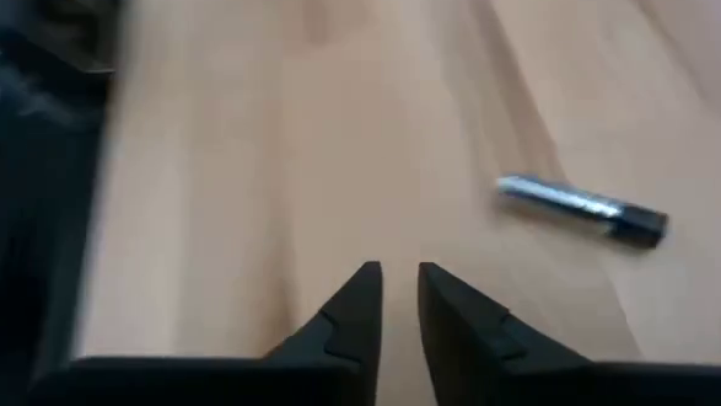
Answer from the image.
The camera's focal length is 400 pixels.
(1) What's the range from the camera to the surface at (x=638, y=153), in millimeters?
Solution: 124 mm.
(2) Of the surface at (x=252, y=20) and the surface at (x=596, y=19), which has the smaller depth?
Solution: The surface at (x=596, y=19).
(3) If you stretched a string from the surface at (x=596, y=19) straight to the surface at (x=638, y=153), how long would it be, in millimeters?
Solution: 60 mm.
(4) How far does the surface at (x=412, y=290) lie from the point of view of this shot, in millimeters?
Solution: 127 mm.
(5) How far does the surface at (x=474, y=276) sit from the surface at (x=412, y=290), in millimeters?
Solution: 20 mm.
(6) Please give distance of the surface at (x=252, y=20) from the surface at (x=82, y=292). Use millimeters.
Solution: 152 mm.
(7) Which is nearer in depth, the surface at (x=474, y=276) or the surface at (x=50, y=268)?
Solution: The surface at (x=474, y=276).
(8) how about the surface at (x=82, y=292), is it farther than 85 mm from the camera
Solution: Yes.
